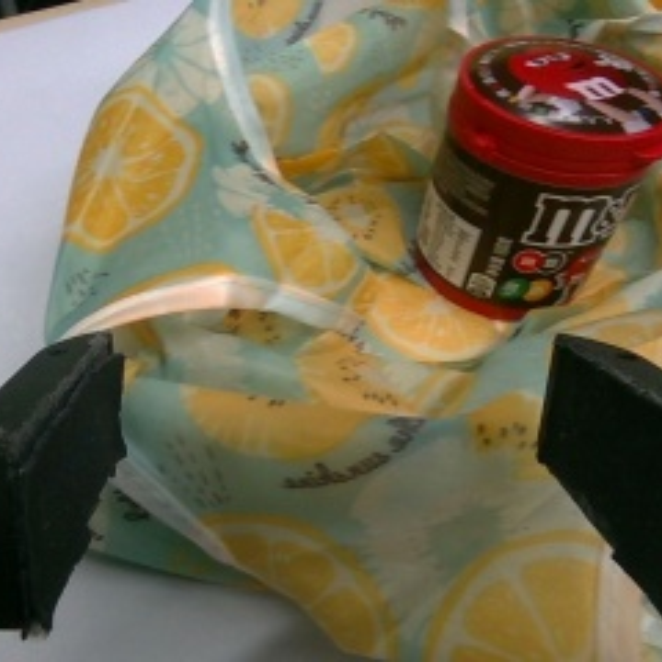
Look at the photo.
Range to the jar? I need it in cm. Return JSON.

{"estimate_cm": 17.0}

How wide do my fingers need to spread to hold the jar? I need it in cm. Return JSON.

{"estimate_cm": 5.9}

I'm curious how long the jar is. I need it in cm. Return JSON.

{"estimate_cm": 9.0}

